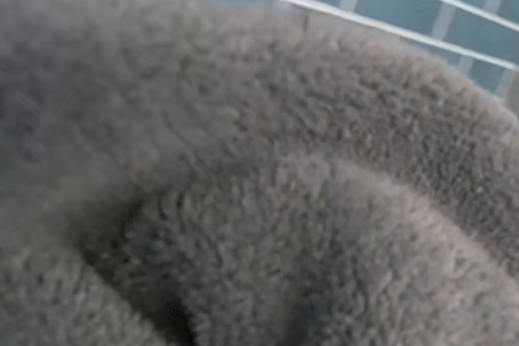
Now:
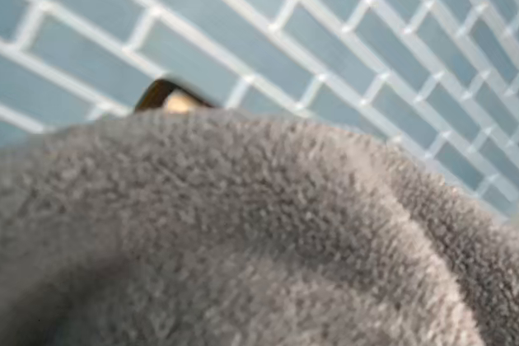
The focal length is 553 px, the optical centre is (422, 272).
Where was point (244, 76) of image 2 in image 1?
out of view
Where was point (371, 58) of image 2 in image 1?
out of view
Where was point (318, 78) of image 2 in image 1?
out of view
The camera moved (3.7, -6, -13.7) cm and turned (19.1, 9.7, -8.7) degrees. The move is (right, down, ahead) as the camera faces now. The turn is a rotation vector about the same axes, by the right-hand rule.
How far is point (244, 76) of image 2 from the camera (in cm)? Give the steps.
Same point in image 1: out of view, so can't triangulate
Depth ≈ 49.8 cm
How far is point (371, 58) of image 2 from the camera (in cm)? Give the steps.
Same point in image 1: out of view, so can't triangulate
Depth ≈ 57.5 cm
